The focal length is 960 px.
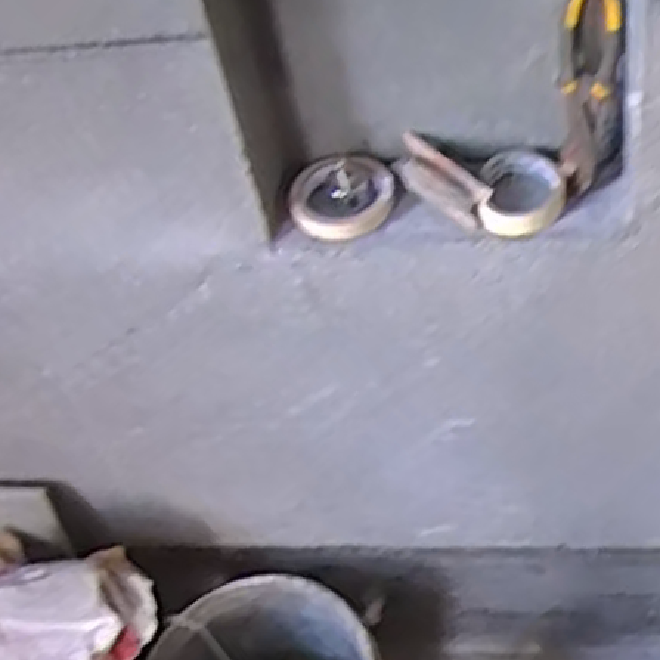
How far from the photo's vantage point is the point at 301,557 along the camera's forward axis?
1.343m

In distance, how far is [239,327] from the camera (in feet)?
3.371

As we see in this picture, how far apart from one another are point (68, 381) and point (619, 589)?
82.4cm

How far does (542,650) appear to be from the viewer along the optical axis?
1489 mm

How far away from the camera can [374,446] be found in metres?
1.159

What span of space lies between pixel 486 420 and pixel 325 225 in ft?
1.081

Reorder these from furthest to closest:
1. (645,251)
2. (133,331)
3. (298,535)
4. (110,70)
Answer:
(298,535), (133,331), (645,251), (110,70)

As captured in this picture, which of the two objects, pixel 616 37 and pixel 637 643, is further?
pixel 637 643

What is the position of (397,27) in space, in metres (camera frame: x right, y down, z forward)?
(0.062, -0.274, 0.858)

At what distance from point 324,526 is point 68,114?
68.7 centimetres

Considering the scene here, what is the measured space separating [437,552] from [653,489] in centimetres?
32.1

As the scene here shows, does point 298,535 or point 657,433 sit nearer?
point 657,433

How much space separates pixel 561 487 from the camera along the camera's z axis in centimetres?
119.1

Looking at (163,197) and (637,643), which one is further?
(637,643)

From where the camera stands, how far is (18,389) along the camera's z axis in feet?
3.682

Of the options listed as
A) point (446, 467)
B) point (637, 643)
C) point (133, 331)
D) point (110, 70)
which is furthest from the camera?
point (637, 643)

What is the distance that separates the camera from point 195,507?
127.2 cm

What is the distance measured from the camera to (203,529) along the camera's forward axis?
130.2cm

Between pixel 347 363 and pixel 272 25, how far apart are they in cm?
36.7

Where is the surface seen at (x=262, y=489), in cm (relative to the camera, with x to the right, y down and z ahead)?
(-8.6, 20.4, 124.8)

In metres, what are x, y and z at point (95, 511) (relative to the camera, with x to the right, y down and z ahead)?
(-0.303, 0.236, 1.283)

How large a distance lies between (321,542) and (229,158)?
2.157ft

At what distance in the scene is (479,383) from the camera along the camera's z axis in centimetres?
104.5
